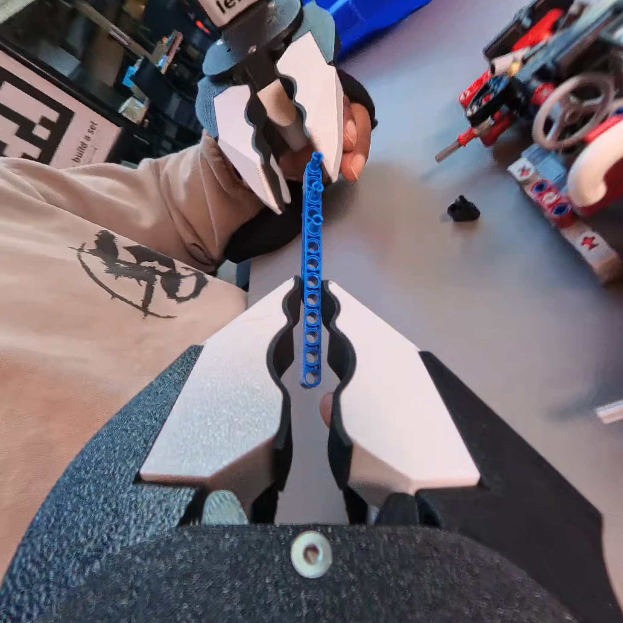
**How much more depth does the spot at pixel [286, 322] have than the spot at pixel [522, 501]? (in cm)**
Approximately 4.6 cm

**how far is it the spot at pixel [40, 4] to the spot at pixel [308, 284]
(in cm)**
Approximately 713.0 cm

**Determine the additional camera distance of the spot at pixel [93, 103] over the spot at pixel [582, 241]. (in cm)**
Approximately 51.9 cm

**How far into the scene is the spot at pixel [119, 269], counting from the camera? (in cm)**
Approximately 32.9 cm

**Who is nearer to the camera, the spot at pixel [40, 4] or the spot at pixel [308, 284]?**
The spot at pixel [308, 284]

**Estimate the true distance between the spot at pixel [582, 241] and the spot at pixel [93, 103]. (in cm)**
Approximately 81.1 cm

